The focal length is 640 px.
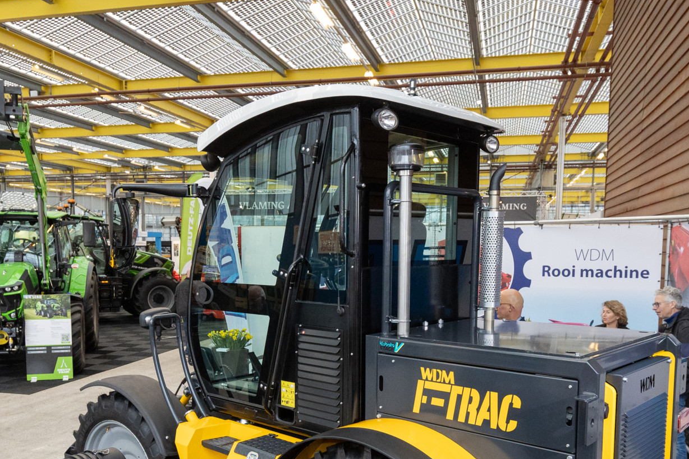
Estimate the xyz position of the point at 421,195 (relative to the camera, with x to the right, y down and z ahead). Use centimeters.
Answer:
(34, -14, 298)

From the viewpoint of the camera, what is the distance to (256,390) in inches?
122

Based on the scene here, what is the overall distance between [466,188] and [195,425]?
1839 millimetres

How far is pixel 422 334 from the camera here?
272 centimetres

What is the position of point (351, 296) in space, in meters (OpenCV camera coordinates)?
(0.03, 0.28, 2.65)

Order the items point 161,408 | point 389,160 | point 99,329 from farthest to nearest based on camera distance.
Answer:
point 99,329, point 161,408, point 389,160

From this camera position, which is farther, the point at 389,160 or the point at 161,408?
the point at 161,408

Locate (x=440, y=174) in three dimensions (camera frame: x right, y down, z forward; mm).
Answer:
(447, -247, 3134)

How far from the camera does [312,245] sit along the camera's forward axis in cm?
281

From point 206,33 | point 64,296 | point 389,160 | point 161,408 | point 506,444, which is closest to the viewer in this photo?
point 506,444

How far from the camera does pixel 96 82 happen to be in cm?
1290

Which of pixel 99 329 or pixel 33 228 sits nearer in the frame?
pixel 33 228

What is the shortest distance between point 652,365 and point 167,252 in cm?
2403

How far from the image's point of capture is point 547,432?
2.23 m

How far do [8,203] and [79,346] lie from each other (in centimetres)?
2868

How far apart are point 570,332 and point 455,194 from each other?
0.86 meters

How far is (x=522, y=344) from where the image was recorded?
253 cm

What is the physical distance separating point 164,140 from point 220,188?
18.5 m

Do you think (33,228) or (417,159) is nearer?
(417,159)

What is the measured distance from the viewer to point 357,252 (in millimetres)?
2619

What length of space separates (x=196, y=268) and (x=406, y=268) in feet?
4.50

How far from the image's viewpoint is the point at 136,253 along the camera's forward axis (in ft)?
54.2

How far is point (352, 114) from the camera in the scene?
2.63 m
